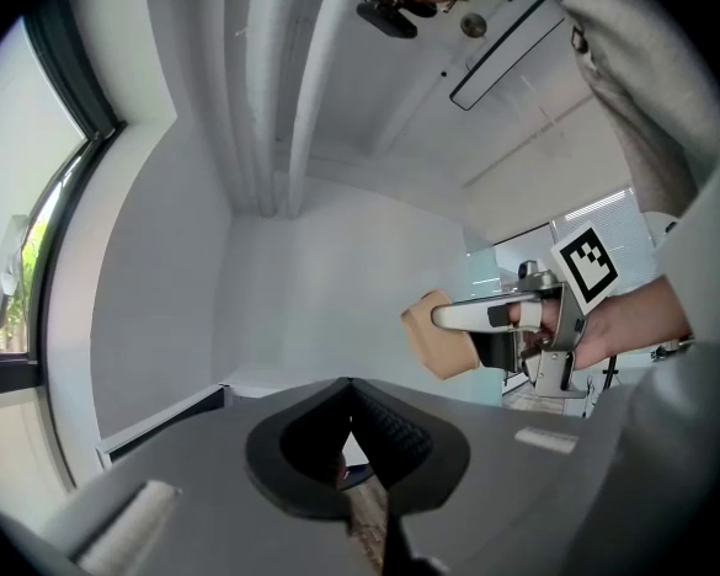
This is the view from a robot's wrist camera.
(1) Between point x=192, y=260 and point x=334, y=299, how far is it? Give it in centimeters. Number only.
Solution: 98.5
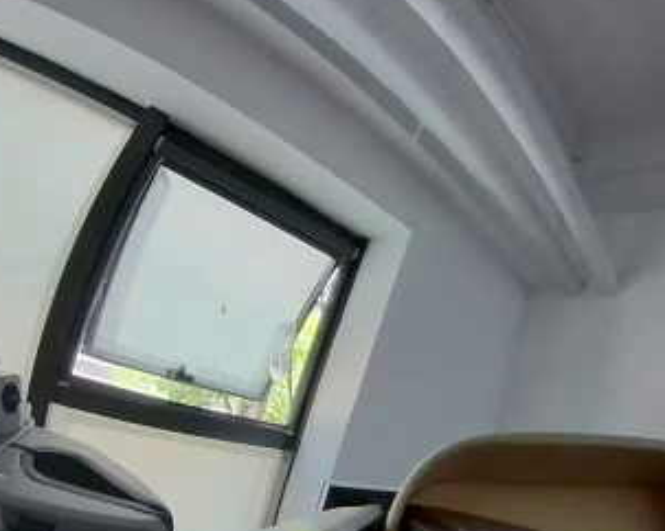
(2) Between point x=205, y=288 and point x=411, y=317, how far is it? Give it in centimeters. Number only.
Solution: 82.0
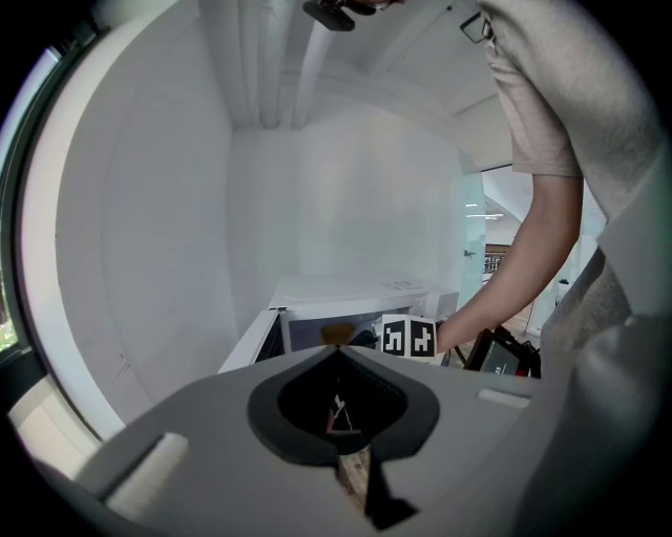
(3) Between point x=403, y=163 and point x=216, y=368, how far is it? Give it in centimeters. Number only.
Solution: 207.7
